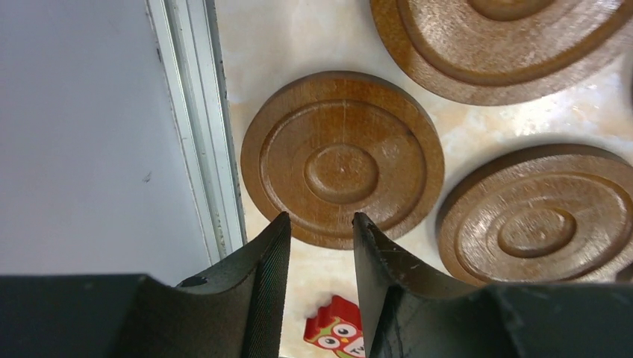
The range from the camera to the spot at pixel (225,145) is 219 mm.
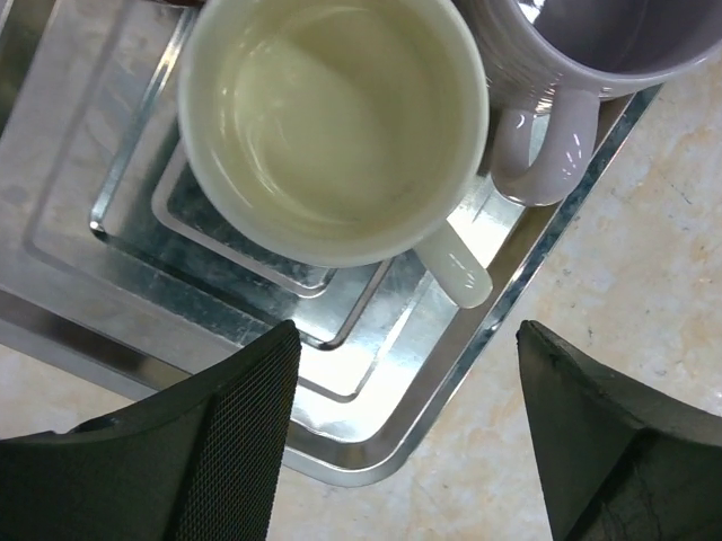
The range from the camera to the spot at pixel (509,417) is 270 mm.
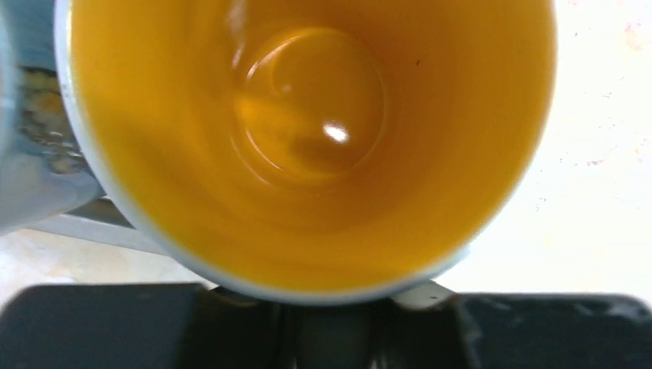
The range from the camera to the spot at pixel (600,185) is 200 mm.
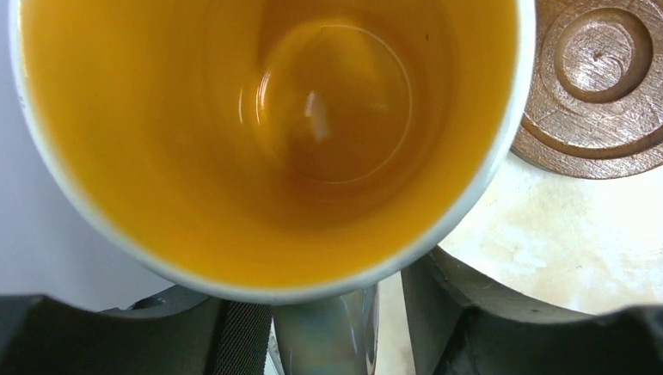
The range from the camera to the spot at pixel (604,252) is 176 mm.
